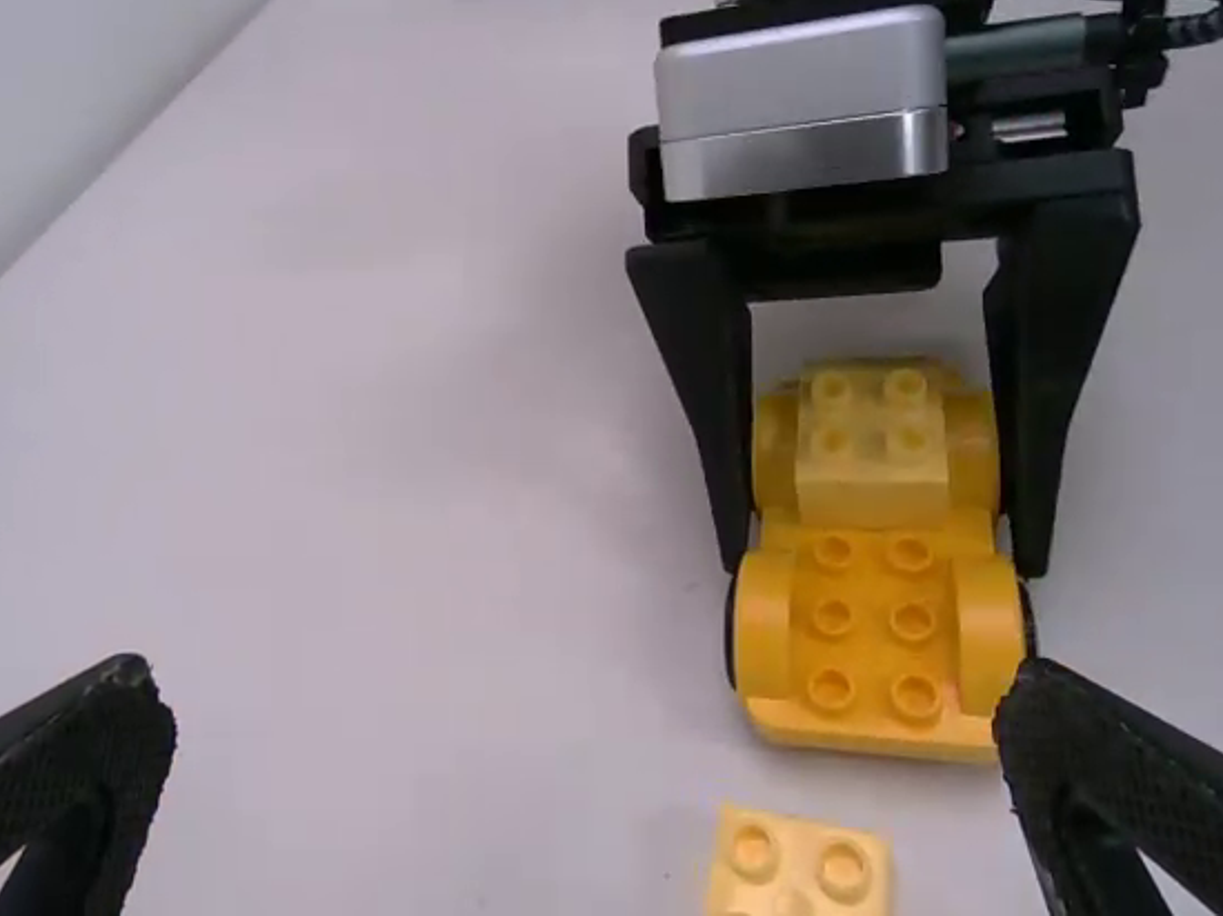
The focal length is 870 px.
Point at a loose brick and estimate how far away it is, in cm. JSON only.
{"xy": [790, 868], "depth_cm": 15.8}
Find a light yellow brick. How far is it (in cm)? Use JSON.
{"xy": [870, 450], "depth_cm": 19.2}
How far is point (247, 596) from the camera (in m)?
0.263
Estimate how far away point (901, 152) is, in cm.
12.5
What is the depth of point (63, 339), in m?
0.395
